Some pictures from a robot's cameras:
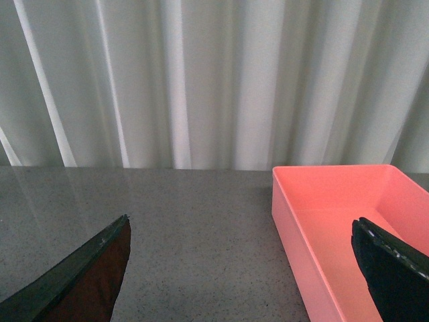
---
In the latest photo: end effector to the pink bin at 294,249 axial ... 203 millimeters
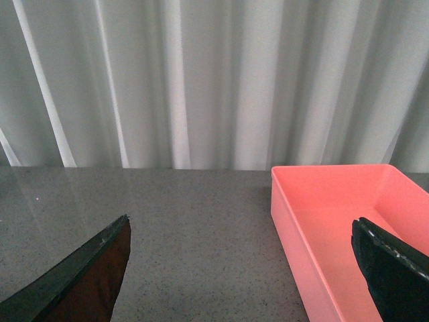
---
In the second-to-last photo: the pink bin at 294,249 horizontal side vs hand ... Right
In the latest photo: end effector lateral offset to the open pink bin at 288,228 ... 107 millimeters right
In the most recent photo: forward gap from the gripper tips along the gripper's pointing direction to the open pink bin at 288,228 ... 235 millimeters
